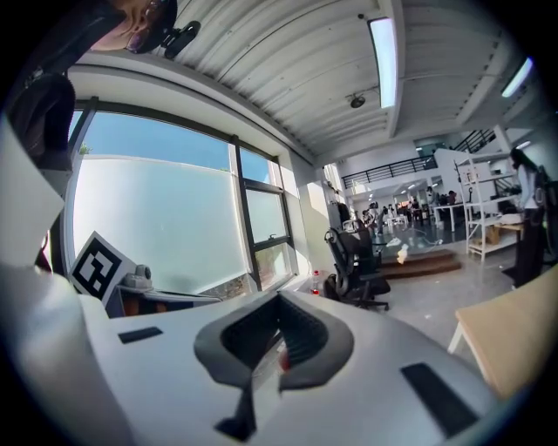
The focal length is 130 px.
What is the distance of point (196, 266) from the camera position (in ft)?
3.392

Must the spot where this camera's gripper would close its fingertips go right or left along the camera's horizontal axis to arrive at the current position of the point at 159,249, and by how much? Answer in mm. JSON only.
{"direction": "left", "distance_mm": 940}

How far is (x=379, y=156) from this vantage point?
13.214ft

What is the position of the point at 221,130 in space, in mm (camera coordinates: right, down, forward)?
(-733, -1163, 1329)

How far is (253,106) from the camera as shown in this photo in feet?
4.261

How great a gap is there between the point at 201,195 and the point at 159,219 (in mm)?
457

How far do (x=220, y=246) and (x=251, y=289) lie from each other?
0.640 m

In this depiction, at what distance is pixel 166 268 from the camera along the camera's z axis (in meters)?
0.825

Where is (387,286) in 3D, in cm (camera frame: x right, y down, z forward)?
(109.2, 63.0, 105.2)

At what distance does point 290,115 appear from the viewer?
1.595 m

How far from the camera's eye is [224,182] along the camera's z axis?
139.7 cm

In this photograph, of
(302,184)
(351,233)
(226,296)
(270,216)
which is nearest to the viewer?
(226,296)

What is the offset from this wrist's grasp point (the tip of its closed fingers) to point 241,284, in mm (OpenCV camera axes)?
(-438, 635, 1296)

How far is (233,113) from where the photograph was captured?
3.821 feet

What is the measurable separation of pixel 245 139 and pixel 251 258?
159.0 cm

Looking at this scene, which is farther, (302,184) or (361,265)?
(302,184)

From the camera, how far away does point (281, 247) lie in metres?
2.147

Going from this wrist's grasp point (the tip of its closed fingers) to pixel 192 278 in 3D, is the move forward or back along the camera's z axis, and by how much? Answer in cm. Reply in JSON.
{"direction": "forward", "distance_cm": 87.3}

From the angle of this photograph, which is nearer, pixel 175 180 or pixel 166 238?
pixel 166 238

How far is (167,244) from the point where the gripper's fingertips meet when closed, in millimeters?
1187

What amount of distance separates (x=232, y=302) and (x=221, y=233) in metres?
1.336

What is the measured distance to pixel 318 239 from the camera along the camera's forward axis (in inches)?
75.04

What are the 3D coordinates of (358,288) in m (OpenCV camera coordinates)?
(0.795, 0.654, 1.147)

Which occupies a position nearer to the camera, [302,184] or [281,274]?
[281,274]

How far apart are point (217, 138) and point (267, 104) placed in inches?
30.66

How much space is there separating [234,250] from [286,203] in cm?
119.2

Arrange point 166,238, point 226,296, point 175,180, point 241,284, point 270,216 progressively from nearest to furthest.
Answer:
point 166,238
point 175,180
point 226,296
point 241,284
point 270,216
